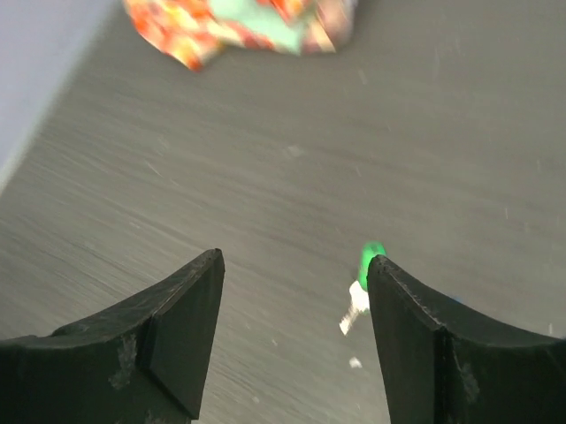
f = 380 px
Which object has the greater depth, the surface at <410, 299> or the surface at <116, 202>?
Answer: the surface at <116, 202>
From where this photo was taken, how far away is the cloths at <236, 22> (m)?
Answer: The depth is 0.510 m.
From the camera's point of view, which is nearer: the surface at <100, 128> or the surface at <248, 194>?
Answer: The surface at <248, 194>, it seems.
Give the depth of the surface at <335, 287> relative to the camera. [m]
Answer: 0.384 m.
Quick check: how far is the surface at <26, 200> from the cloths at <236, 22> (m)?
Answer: That's roughly 0.395 m.
